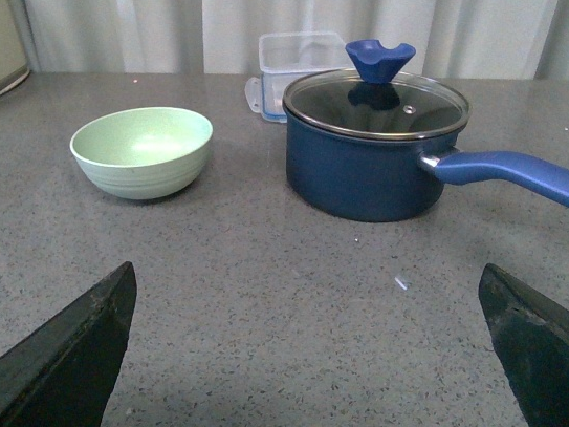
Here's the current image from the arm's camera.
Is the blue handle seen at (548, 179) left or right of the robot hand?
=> I'd say right.
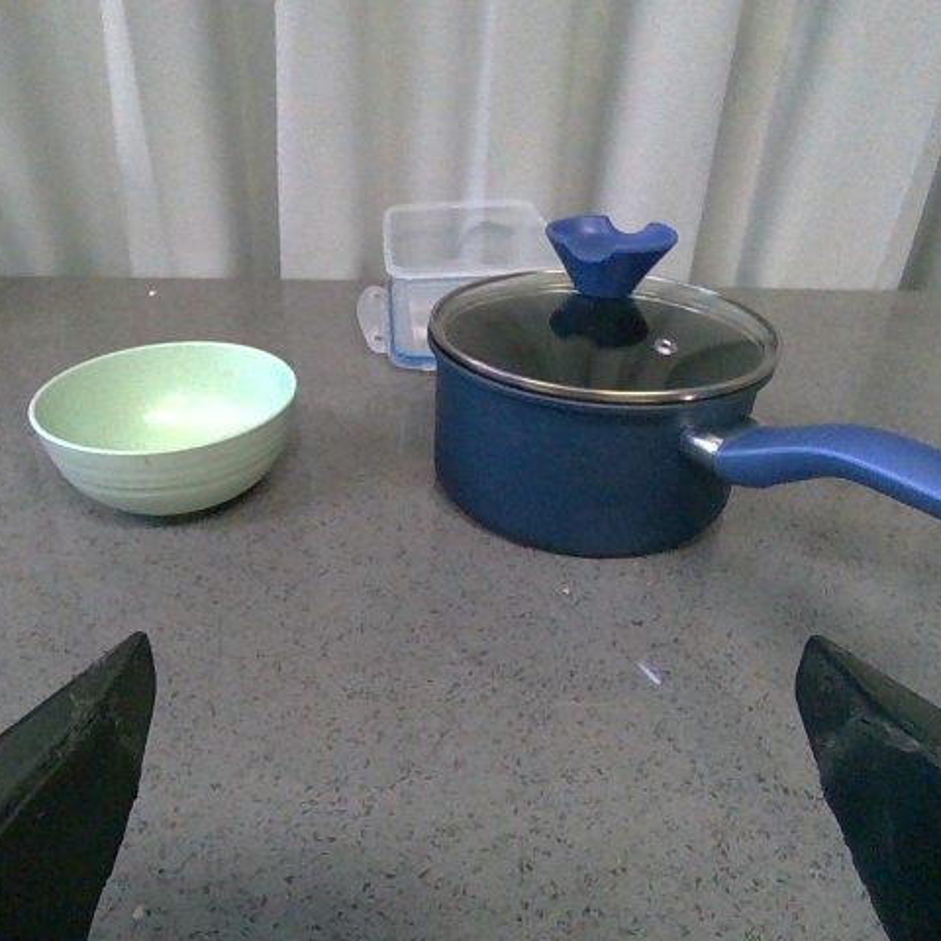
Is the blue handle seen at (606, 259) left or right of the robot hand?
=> I'd say right.
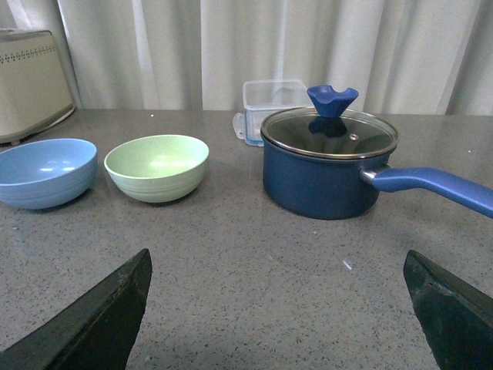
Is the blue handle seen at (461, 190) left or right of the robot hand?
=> I'd say right.
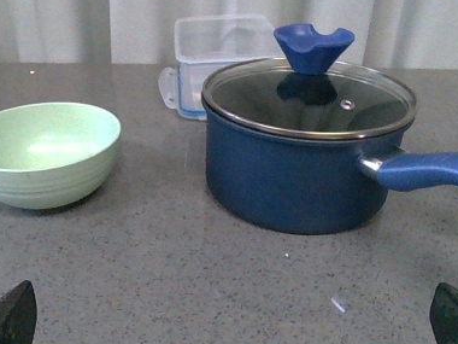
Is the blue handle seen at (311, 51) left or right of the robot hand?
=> I'd say right.
